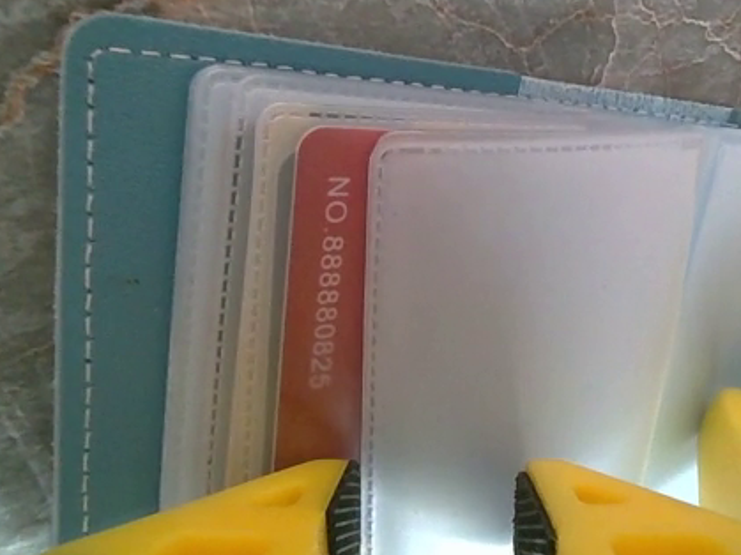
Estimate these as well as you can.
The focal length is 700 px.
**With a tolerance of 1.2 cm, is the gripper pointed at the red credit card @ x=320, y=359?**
no

